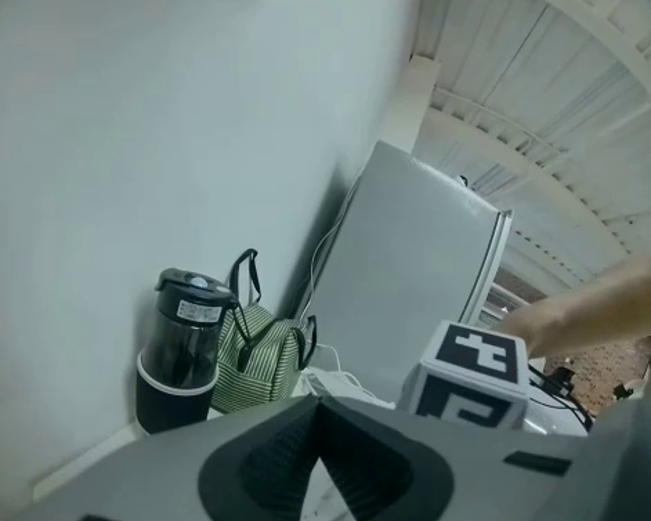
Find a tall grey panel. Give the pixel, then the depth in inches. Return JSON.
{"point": [418, 271], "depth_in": 28.5}

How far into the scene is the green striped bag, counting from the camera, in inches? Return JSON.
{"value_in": 14.4}

